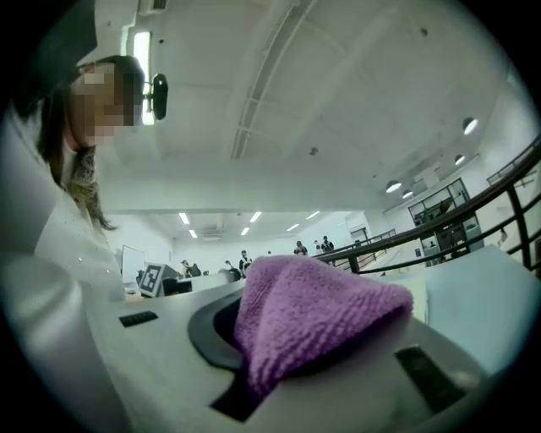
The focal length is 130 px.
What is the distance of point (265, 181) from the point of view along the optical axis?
3.019 metres

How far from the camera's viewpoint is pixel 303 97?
6.435 feet

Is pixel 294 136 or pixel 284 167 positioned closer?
pixel 294 136

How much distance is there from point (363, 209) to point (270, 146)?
13.678ft

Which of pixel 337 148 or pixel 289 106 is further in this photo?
pixel 337 148

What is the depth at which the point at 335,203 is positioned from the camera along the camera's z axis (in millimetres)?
3698

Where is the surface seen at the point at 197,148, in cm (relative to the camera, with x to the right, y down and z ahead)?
(-166.0, -149.1, 248.2)

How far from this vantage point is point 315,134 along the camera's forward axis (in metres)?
2.778

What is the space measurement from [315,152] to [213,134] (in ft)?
7.160

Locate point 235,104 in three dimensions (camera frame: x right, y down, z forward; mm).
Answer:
(-625, -1953, 1818)

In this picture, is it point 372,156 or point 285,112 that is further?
point 372,156

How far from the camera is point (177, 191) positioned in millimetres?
2214

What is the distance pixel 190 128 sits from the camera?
202.3cm

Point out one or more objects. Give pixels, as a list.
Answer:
- cloth (314, 317)

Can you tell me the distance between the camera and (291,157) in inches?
134.34

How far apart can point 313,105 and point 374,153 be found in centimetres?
268.1

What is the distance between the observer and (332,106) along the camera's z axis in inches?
83.16

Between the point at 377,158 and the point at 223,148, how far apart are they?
4.751 metres
